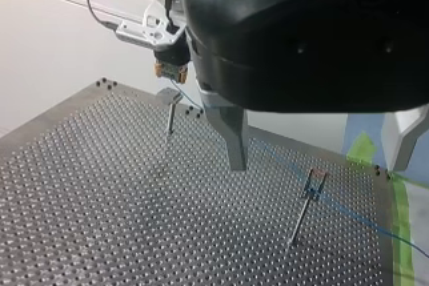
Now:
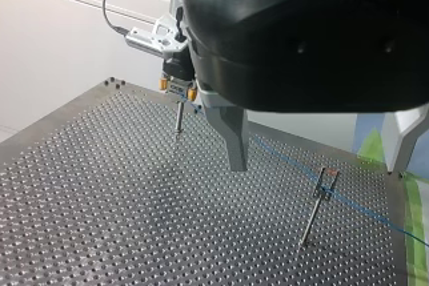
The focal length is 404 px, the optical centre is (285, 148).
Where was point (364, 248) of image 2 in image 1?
[351, 247]
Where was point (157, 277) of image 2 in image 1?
[148, 275]
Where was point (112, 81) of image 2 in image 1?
[104, 82]
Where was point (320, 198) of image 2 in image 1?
[308, 199]
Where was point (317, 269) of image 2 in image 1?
[305, 267]
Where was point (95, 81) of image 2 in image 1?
[86, 82]
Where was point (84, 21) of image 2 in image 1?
[76, 22]
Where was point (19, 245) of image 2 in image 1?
[11, 244]
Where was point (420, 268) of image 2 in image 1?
[405, 267]
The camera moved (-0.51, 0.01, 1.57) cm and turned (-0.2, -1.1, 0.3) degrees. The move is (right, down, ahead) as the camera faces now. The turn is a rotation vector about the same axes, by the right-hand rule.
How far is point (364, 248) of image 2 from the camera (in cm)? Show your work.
Match in image 1: (351, 247)
Lens distortion: small
Without the rotation = (351, 247) rotated by (0.2, 1.1, -0.3) degrees = (359, 245)
Parallax in x = 359 - 364 = -5 px, too small to triangulate
Estimated depth ~ 77.1 cm
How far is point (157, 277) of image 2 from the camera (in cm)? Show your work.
Match in image 1: (148, 275)
Lens distortion: small
Without the rotation = (148, 275) rotated by (0.2, 1.1, -0.3) degrees = (157, 273)
Parallax in y = 273 - 277 = -4 px, too small to triangulate
Estimated depth ~ 59.6 cm
